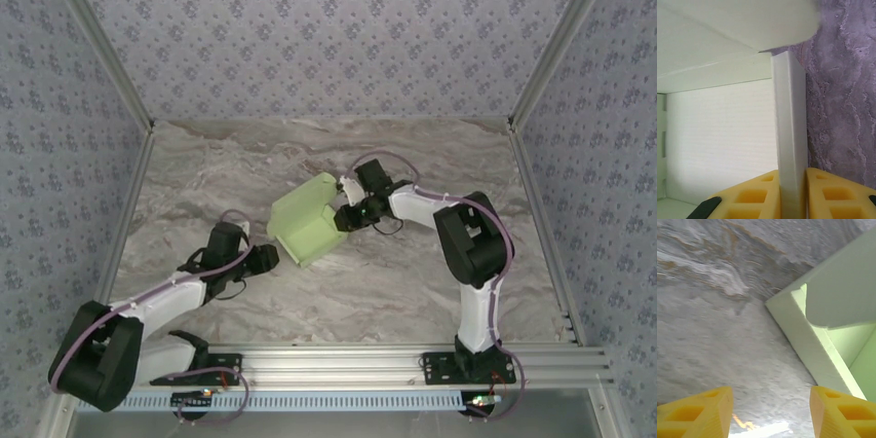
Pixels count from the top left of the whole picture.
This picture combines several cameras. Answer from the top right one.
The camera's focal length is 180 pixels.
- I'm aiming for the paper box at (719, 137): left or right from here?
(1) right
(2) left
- 2
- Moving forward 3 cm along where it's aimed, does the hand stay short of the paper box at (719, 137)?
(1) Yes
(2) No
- 1
